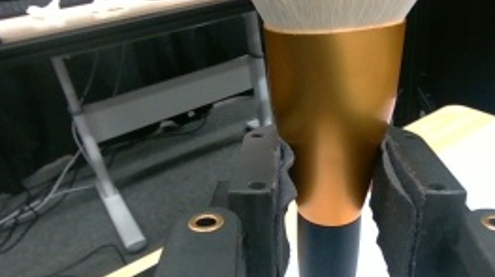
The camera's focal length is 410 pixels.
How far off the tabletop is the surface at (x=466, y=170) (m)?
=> about 0.000 m
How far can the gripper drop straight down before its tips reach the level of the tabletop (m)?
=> about 0.210 m
